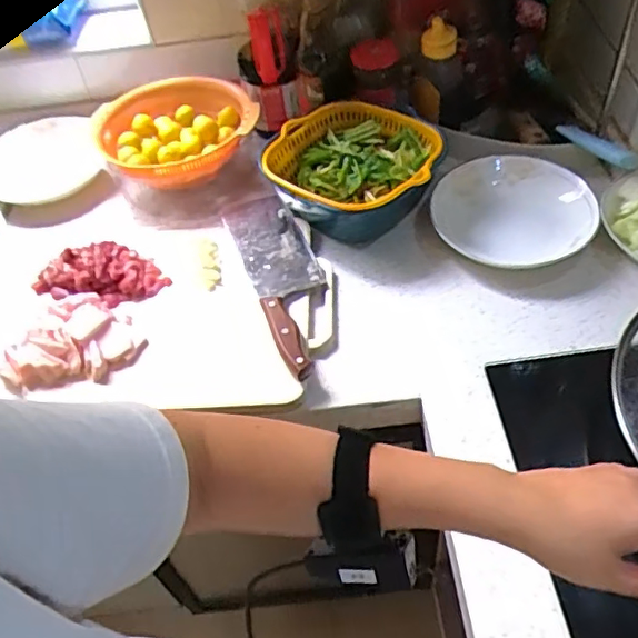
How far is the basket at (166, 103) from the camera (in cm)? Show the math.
Edges: (102, 158), (257, 102)
Physical span ≈ 23.0 cm
Span in pixels = √((257 − 102)² + (158 − 102)²) = 165 px
Focal length ≈ 650 px
Distance from the camera = focal length × physical span ÷ span in pixels = 650 × 23.0 ÷ 165 = 90.6 cm
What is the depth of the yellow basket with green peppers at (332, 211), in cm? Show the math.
Edges: (290, 119), (411, 212)
Physical span ≈ 20.0 cm
Span in pixels = √((411 − 290)² + (212 − 119)²) = 153 px
Distance from the camera = focal length × physical span ÷ span in pixels = 650 × 20.0 ÷ 153 = 85.0 cm
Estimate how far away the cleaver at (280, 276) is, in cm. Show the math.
Edges: (235, 207), (306, 376)
Physical span ≈ 22.0 cm
Span in pixels = √((306 − 235)² + (376 − 207)²) = 183 px
Distance from the camera = focal length × physical span ÷ span in pixels = 650 × 22.0 ÷ 183 = 78.1 cm
